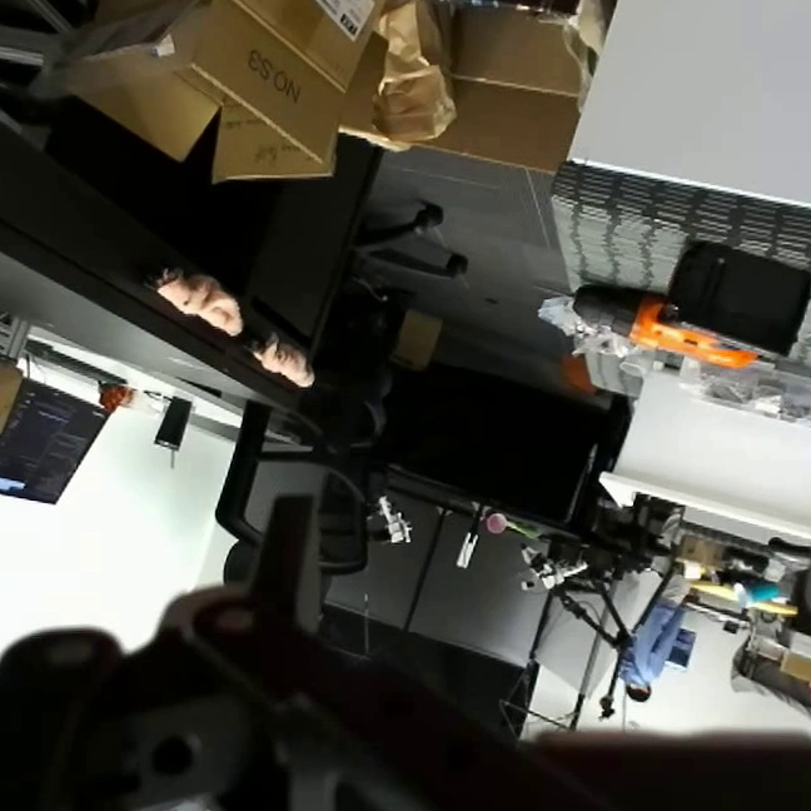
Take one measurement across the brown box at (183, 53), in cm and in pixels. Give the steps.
Real size ≈ 30.8 cm
Endpoints: (98, 27), (343, 104)
Apparent size = √((343 − 98)² + (104 − 27)²) = 257 px
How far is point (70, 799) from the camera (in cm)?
8.8
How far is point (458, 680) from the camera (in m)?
4.295
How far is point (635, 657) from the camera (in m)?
3.715
